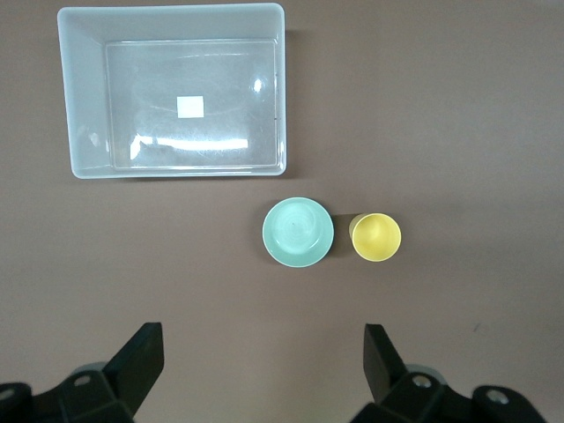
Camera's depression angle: 83 degrees
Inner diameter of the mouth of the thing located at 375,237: 7.0 cm
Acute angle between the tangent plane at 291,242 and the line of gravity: 87 degrees
